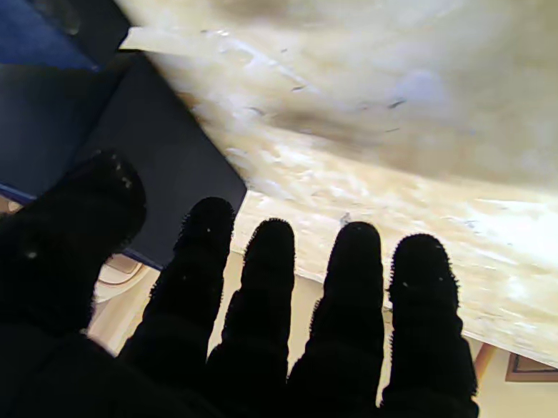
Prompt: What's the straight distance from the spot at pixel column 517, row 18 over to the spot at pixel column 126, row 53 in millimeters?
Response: Looks like 139 millimeters.

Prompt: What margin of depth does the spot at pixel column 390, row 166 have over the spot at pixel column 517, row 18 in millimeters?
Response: Approximately 80 millimeters.

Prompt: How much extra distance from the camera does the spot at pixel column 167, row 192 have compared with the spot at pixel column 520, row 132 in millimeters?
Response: Depth difference is 63 millimeters.

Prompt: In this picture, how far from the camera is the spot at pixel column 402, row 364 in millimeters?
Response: I'd estimate 120 millimeters.

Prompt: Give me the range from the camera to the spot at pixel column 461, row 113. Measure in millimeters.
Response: The spot at pixel column 461, row 113 sits about 132 millimeters away.

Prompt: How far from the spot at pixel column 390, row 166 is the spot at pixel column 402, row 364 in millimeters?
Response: That's roughly 86 millimeters.

